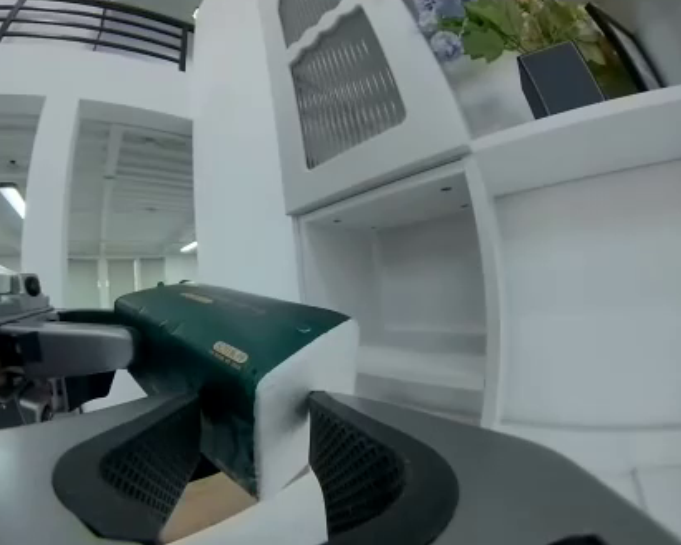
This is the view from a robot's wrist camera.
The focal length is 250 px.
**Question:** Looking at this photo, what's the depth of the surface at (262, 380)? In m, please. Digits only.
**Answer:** 0.089

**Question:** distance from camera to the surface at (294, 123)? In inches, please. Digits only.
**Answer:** 16.6

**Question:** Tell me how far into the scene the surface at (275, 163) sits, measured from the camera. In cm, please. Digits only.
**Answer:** 85.7

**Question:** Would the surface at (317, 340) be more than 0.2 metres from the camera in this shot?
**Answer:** no

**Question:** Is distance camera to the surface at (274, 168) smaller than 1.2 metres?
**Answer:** yes

